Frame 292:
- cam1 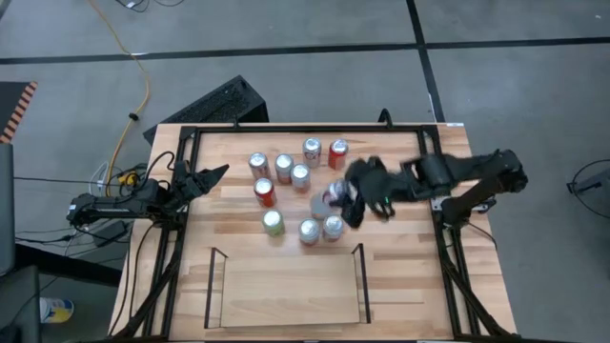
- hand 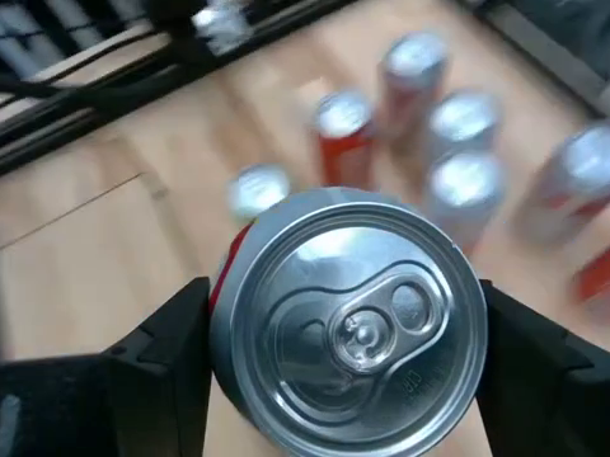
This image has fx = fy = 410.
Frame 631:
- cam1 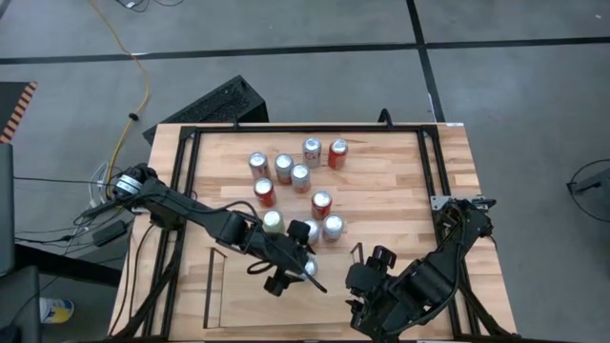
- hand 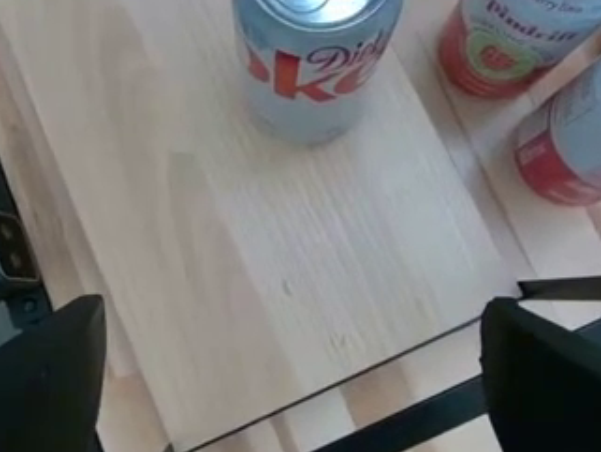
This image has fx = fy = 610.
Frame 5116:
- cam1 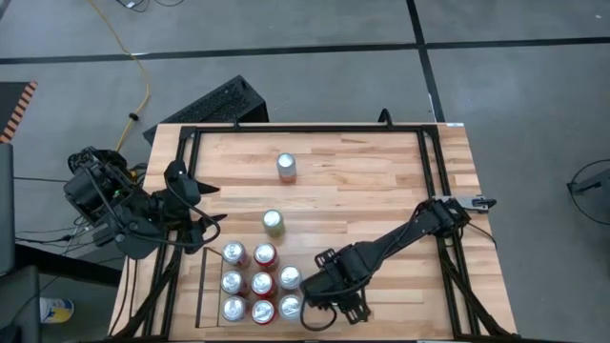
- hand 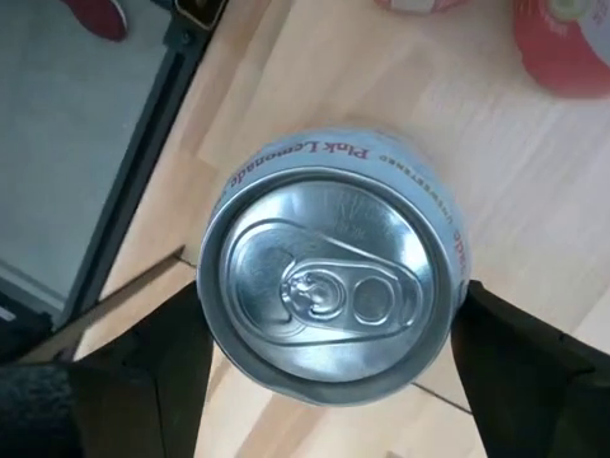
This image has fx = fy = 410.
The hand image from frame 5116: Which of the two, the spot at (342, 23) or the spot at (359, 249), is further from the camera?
The spot at (342, 23).

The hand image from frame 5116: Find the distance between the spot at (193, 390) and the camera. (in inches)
About 3.0 in.

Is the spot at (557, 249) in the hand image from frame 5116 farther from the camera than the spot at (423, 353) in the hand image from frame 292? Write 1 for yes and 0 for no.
1

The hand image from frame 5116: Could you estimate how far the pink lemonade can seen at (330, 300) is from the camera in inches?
About 3.5 in.

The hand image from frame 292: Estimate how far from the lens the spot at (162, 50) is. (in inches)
About 24.1 in.

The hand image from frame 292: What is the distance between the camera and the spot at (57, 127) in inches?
About 23.1 in.

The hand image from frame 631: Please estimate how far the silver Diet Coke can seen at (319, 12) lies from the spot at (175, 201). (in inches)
About 5.6 in.

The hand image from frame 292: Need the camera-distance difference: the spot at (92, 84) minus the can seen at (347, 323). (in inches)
About 19.4 in.

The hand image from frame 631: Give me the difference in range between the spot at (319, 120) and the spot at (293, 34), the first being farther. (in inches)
About 2.8 in.

